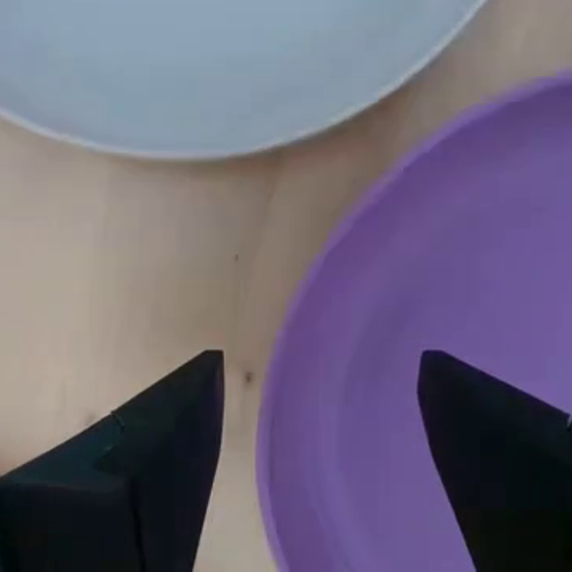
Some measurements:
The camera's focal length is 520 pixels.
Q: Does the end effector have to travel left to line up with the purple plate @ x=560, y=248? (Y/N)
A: N.
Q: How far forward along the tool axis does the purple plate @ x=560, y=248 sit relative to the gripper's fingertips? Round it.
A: Estimated 0.04 m.
